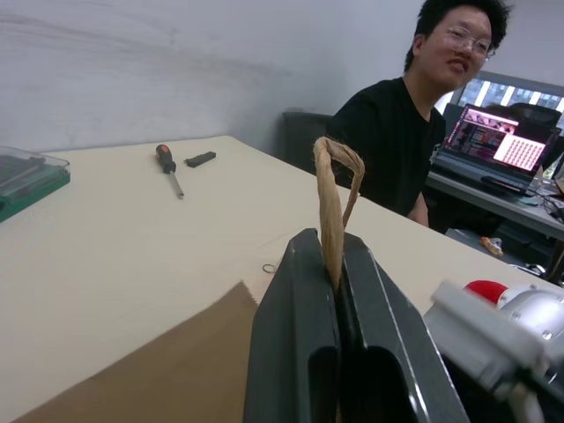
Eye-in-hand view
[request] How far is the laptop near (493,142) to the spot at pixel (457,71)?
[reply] I get 51.9 centimeters.
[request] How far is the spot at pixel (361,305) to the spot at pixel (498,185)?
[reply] I get 129.6 centimeters.
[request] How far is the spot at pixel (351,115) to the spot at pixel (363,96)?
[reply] I get 6.4 centimeters.
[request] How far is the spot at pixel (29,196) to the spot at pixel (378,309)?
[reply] I get 53.5 centimeters.
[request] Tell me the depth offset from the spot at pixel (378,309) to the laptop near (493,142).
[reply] 118.5 centimeters farther.
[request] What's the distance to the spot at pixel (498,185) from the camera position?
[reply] It's about 114.2 centimeters away.
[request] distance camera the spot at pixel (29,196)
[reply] 46.1 centimeters from the camera.
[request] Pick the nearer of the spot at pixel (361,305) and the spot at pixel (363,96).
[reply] The closer one is the spot at pixel (361,305).
